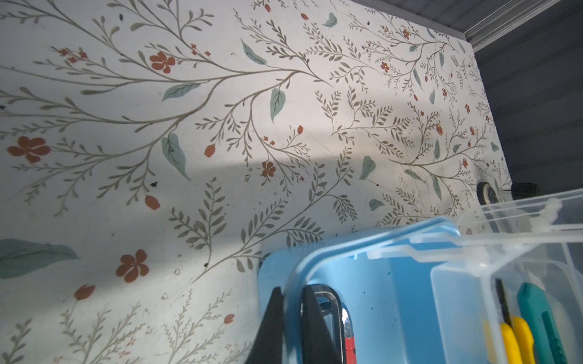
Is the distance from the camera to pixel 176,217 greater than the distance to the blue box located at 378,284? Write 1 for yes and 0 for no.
0
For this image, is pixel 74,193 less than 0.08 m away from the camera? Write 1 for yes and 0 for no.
0
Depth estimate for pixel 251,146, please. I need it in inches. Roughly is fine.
7 in
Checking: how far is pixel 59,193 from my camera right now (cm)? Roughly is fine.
12 cm
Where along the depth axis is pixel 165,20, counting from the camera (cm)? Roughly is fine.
16 cm
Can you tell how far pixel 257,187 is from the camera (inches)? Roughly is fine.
7 in
